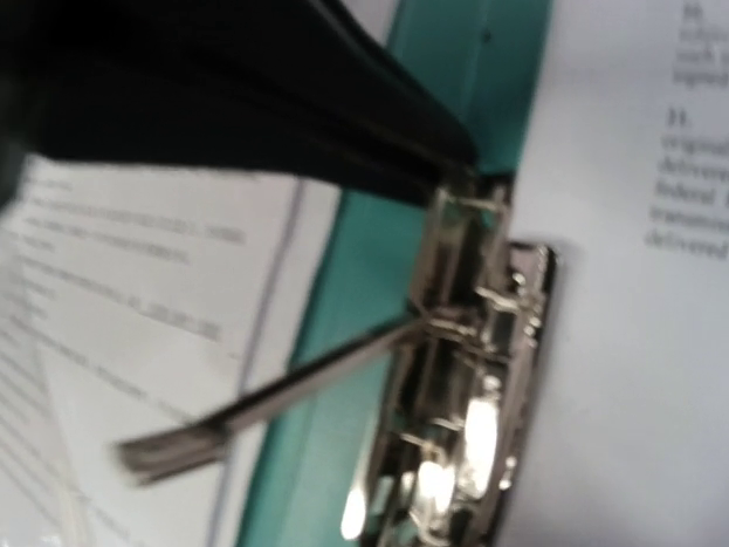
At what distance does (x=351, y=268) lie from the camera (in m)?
0.142

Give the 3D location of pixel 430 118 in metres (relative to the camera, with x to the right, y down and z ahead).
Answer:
(0.012, -0.029, 0.107)

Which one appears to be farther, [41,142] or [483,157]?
[483,157]

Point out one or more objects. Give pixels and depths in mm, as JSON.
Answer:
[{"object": "clip", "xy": [481, 380], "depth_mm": 114}]

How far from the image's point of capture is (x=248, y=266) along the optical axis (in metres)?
0.160

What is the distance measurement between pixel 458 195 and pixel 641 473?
6.5 cm

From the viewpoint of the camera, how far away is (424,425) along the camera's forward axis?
0.394 ft

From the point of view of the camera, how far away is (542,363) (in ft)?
0.358

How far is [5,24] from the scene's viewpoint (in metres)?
0.069

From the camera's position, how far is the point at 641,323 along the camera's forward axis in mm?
99

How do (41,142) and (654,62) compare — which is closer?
(41,142)

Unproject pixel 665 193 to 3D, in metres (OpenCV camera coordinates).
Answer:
(0.055, -0.014, 0.100)

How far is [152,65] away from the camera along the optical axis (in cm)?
8.3

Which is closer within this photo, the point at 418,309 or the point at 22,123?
the point at 22,123

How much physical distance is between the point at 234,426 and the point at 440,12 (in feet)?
0.355

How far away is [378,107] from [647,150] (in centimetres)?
5.1

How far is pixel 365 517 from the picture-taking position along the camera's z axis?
123 millimetres

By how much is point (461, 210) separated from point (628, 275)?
3.7 cm
